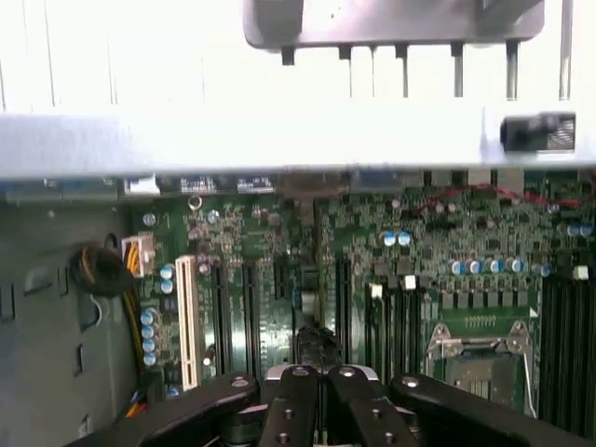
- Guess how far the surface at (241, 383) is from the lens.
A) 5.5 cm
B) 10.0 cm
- B) 10.0 cm
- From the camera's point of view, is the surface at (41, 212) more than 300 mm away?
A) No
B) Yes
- A) No
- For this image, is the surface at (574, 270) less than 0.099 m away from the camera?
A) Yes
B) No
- B) No
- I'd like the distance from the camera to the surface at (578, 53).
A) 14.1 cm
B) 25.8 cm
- B) 25.8 cm
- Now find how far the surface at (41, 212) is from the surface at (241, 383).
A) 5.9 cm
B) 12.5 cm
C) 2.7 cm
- B) 12.5 cm
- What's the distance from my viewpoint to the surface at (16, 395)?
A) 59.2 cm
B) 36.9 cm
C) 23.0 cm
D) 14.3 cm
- D) 14.3 cm
